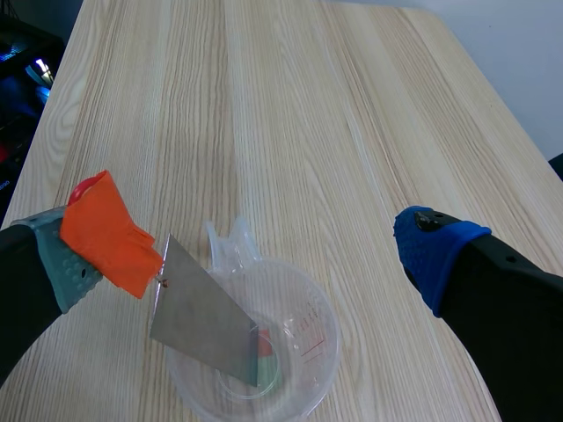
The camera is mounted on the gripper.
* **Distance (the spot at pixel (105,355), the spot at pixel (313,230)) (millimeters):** 194
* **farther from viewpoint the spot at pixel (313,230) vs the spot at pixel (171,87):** spot at pixel (171,87)
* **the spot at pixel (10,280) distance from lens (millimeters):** 77
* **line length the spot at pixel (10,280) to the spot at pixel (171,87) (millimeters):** 382
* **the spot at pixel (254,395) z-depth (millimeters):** 240
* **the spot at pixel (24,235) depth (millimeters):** 80
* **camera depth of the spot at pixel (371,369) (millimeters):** 261
